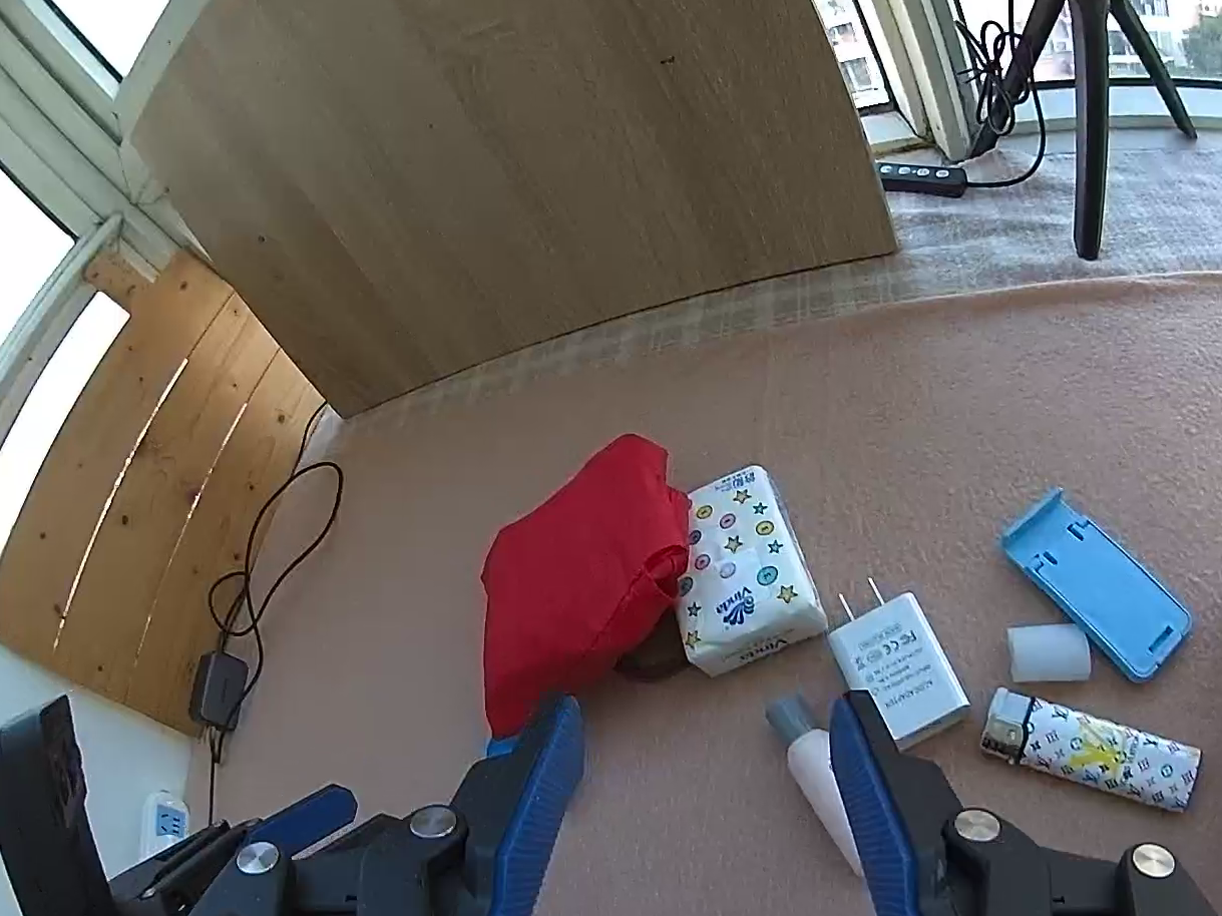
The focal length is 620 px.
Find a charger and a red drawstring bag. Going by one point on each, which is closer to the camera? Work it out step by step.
Charger: at (891, 656), depth: about 20.2 cm
Red drawstring bag: at (579, 579), depth: about 24.3 cm
Depths: 20.2 < 24.3
Closer: charger
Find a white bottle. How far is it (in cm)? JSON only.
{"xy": [791, 716], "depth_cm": 21.6}
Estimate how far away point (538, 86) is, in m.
0.273
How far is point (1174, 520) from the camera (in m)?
0.191
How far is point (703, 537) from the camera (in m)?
0.251
